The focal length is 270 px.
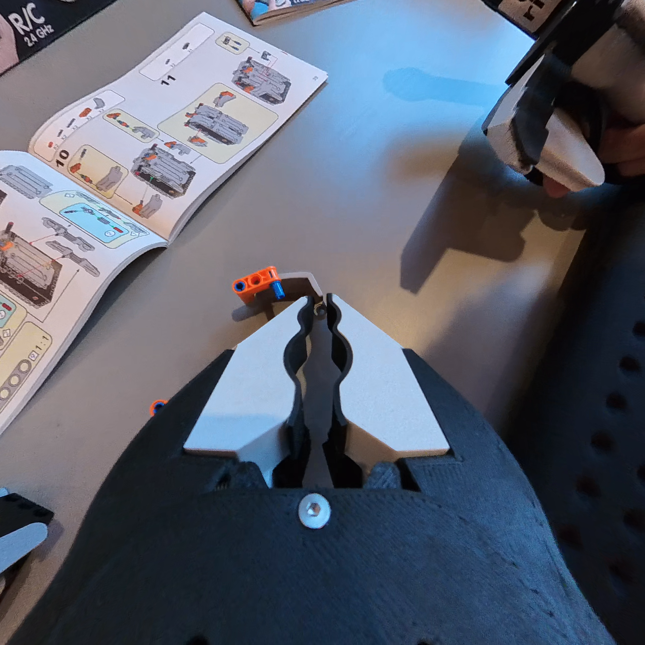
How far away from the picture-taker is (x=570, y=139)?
0.426ft

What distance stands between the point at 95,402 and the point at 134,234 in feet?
0.32

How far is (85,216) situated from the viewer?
0.517 feet

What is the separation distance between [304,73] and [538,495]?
309 millimetres

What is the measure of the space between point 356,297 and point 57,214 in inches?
7.05

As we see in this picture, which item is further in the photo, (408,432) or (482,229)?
(482,229)

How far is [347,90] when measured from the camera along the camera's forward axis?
21.2 cm

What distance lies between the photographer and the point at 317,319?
16.1 centimetres

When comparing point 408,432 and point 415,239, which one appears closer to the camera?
point 408,432

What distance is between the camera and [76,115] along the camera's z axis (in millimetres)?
186

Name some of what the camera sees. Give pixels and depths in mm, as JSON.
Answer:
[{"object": "orange connector", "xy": [254, 283], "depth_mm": 137}, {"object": "grey table", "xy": [349, 174], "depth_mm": 190}, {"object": "black box", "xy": [28, 31], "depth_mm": 202}, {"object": "open instruction booklet", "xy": [157, 139], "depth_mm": 184}]

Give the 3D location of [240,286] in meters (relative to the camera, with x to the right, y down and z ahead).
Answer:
(-0.042, -0.019, 0.139)

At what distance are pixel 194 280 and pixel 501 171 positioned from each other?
0.23 meters

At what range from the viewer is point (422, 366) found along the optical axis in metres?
0.09

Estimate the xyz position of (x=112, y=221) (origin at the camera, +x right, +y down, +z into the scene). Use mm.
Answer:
(-125, -60, 161)

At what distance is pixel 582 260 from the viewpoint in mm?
177

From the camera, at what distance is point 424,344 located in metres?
0.16

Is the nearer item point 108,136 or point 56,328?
point 56,328
